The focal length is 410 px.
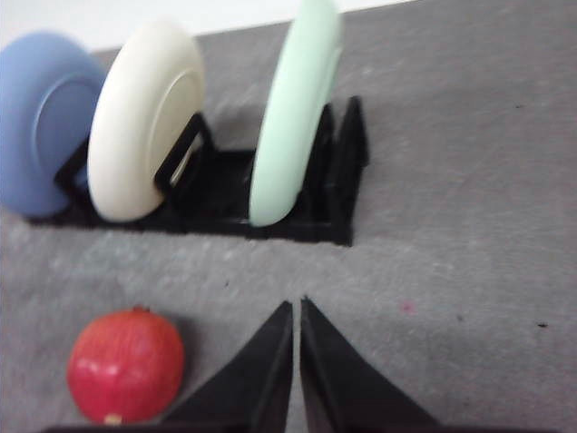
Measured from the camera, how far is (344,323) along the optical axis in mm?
318

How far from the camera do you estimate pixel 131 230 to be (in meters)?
0.453

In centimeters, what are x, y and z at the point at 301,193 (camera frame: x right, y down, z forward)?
(1.1, -1.9, 33.8)

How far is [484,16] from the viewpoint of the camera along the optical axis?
0.550 metres

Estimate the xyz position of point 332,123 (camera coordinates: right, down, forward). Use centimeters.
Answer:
(4.1, -8.6, 38.1)

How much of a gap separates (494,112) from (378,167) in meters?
0.136

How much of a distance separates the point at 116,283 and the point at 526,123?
43.6 cm

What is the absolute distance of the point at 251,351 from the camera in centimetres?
9.3

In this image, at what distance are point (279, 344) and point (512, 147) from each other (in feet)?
1.233

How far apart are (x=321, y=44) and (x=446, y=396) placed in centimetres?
24.1

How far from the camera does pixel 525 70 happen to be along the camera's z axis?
0.455m

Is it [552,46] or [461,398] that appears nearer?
[461,398]

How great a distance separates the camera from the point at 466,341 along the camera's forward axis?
0.285 meters

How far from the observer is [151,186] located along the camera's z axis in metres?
0.377

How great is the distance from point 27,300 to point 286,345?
0.428 meters

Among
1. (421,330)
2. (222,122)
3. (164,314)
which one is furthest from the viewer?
(222,122)

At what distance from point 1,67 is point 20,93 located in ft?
0.086

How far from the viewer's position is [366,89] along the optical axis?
1.685ft

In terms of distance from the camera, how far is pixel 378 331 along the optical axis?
0.306m

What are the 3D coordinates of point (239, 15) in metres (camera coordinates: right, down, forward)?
(-0.088, -0.357, 0.734)

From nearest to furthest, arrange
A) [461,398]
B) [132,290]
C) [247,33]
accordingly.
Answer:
[461,398] < [132,290] < [247,33]

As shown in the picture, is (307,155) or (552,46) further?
(552,46)

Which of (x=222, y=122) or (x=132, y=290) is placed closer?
(x=132, y=290)
